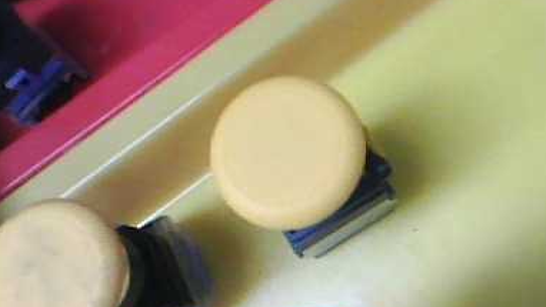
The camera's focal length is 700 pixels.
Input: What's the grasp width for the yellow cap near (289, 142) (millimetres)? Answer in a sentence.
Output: The yellow cap near (289, 142) is roughly 38 mm across.
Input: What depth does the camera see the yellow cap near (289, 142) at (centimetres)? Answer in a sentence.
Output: The yellow cap near (289, 142) lies at roughly 17.0 cm from the camera.
